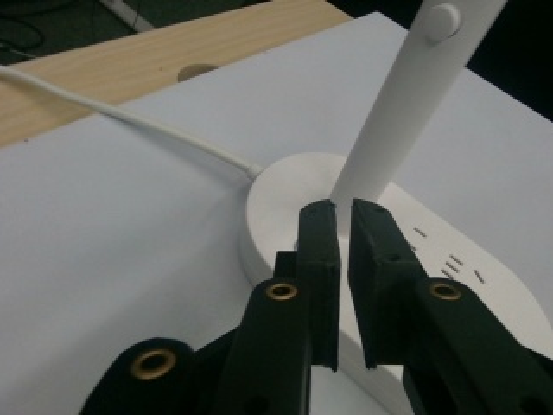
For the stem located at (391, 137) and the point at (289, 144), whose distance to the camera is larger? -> the point at (289, 144)
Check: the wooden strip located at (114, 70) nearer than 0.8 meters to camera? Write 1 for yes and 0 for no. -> 1
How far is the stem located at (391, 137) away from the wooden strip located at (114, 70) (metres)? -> 0.265 meters
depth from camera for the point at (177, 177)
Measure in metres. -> 0.233 meters
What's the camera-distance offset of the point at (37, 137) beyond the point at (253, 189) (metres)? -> 0.032 meters
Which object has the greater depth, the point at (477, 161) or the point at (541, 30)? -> the point at (541, 30)
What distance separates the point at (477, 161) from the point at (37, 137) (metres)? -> 0.321 meters
